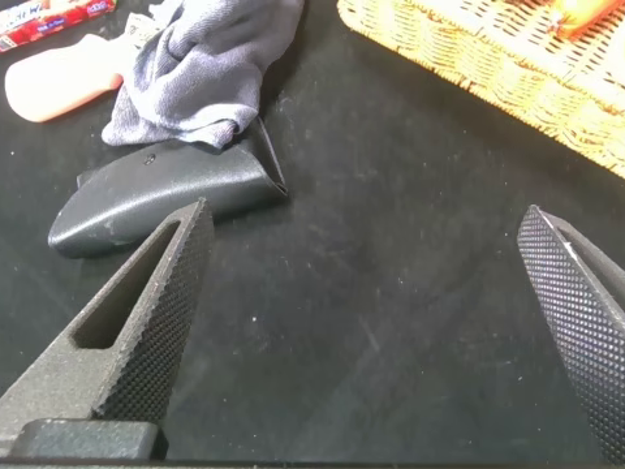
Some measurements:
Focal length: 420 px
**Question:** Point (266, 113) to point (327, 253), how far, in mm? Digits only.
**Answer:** 124

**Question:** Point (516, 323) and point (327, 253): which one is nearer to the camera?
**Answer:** point (516, 323)

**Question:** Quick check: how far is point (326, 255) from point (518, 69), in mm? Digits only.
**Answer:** 169

